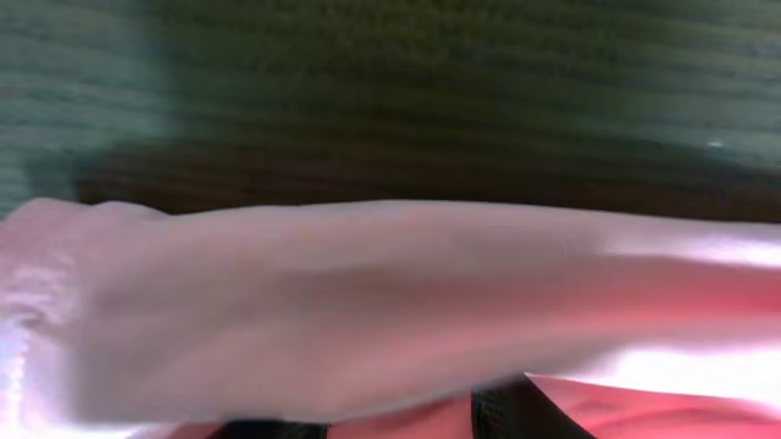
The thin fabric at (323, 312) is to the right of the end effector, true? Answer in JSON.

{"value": false}

